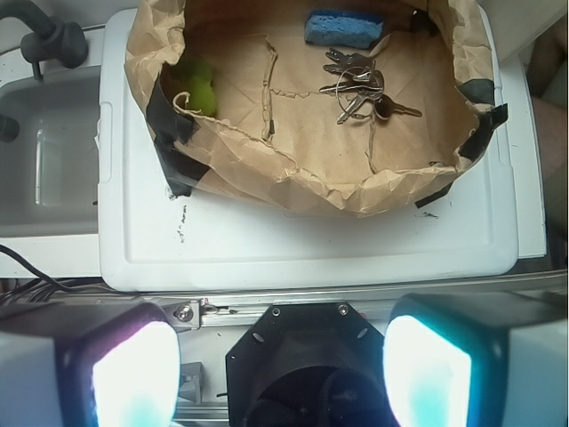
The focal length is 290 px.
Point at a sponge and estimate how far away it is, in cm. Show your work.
Location: (345, 27)
Edge pixels: (305, 26), (382, 32)
Size in the image = √((382 − 305)² + (32 − 26)²) = 77 px
True size ≈ 7.3 cm
Depth = focal length × true size ÷ size in the image = 290 × 7.3 ÷ 77 = 27.5 cm
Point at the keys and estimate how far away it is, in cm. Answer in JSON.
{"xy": [357, 84], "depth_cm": 28.6}
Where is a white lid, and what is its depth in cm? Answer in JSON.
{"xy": [303, 240], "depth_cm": 27.8}
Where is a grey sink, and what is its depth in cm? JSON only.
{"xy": [44, 151], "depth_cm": 30.6}
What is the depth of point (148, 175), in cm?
28.9
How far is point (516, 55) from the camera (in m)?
0.265
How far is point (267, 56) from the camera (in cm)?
29.1
